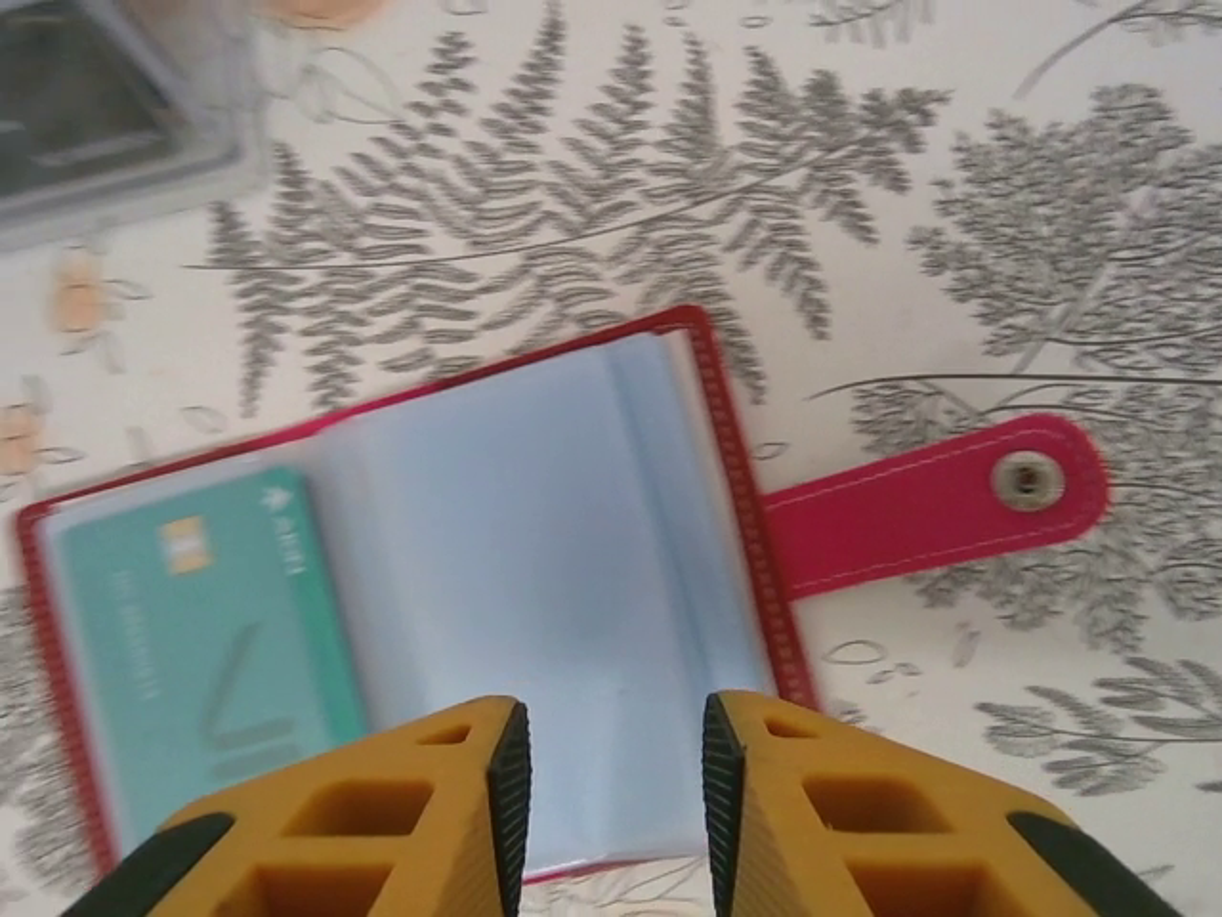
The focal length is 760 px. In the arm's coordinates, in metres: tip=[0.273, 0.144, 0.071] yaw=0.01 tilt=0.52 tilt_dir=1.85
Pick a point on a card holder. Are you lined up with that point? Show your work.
Card holder: pixel (554, 575)
Where the gripper would land: (660, 635)
Offset right in the picture ≈ -0.022 m
Offset up in the picture ≈ 0.011 m
Picture right, in the arm's axes = (cos(yaw), sin(yaw)) = (cos(0.01), sin(0.01)) = (1.000, 0.010)
Picture up, in the arm's axes = (-sin(yaw), cos(yaw)) = (-0.010, 1.000)
Move = offset right * picture right + offset up * picture up = -0.022 * (1.000, 0.010) + 0.011 * (-0.010, 1.000) = (-0.022, 0.011) m
Target = tip + move = (0.273, 0.144) + (-0.022, 0.011) = (0.251, 0.155) m
Length of the move = sqrt((-0.022)^2 + 0.011^2) = 0.025 m
Lined up (within 0.02 m)? 0.025 >= 0.02, so no
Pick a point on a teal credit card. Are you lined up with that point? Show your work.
Teal credit card: pixel (203, 631)
Where the gripper would land: (660, 635)
Offset right in the picture ≈ -0.095 m
Offset up in the picture ≈ 0.000 m
Picture right, in the arm's axes = (cos(yaw), sin(yaw)) = (cos(0.01), sin(0.01)) = (1.000, 0.010)
Picture up, in the arm's axes = (-sin(yaw), cos(yaw)) = (-0.010, 1.000)
Move = offset right * picture right + offset up * picture up = -0.095 * (1.000, 0.010) + 0.000 * (-0.010, 1.000) = (-0.095, -0.001) m
Target = tip + move = (0.273, 0.144) + (-0.095, -0.001) = (0.178, 0.143) m
Length of the move = sqrt((-0.095)^2 + (-0.001)^2) = 0.095 m
Lined up (within 0.02 m)? 0.095 >= 0.02, so no
